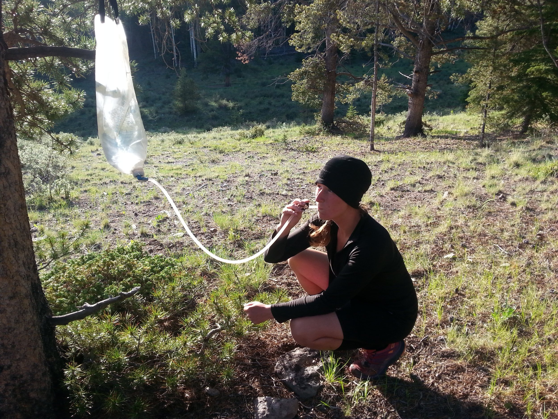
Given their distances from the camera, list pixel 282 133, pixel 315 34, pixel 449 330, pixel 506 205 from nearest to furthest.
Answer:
1. pixel 449 330
2. pixel 506 205
3. pixel 315 34
4. pixel 282 133

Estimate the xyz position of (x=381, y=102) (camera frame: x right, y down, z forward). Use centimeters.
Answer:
(400, -416, 1579)

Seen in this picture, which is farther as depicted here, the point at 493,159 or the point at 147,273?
the point at 493,159

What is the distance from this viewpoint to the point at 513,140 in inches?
407

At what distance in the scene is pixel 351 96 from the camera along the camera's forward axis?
14297 mm

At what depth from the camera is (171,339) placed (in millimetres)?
2479

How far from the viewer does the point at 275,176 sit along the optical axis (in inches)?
317

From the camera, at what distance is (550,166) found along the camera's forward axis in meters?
6.58

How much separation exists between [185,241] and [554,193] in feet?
16.5

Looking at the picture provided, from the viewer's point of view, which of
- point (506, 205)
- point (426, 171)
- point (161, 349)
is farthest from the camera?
point (426, 171)

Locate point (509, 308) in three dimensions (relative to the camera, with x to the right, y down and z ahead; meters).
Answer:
(1.67, 0.71, 2.93)

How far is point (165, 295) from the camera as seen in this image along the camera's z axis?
2.95 metres

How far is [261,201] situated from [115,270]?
3393mm

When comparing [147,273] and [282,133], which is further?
[282,133]

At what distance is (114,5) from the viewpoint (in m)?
2.29

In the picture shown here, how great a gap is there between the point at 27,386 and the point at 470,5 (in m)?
10.1

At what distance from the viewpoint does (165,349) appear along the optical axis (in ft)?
7.58

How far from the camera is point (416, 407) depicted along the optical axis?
228cm

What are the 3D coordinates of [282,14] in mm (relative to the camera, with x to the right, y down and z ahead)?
(103, -6176, 12852)

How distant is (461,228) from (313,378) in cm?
301

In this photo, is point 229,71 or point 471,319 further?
point 229,71

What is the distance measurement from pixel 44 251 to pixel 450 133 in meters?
12.2

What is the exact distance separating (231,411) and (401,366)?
1101mm
